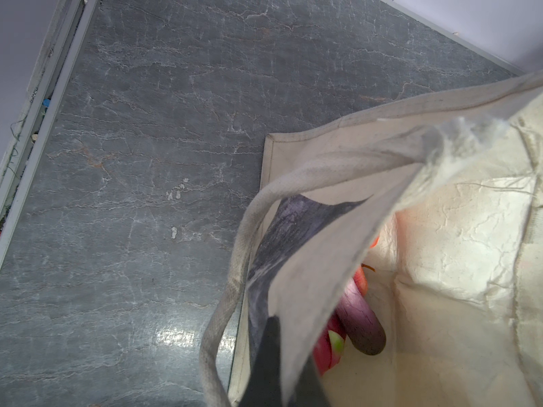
Operator: Ranking the spot at [316, 381] and the spot at [9, 366] by distance from the camera, which comes out farther?
Robot: the spot at [9, 366]
Operator: what is distance of the spot at [119, 268] to the camera
Robot: 29.7 cm
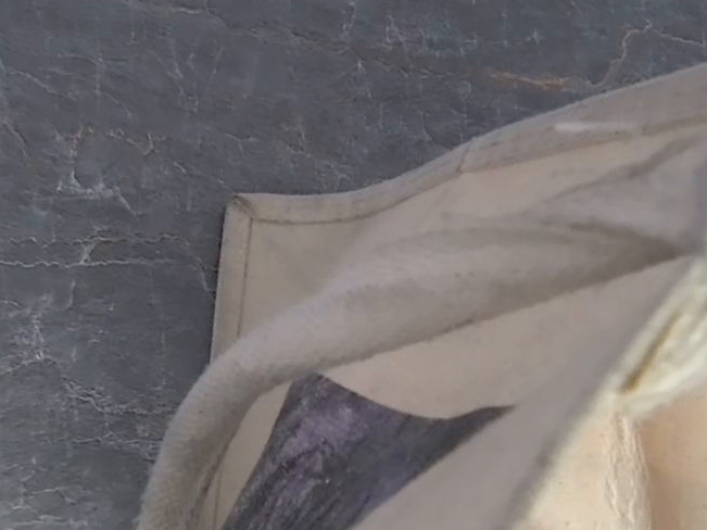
Operator: Ranking the spot at [190, 226] and the spot at [64, 458] by distance from the camera, which comes out farther?
Robot: the spot at [190, 226]
Operator: what is distance of the spot at [51, 345] to the camera
Robot: 30.2 cm
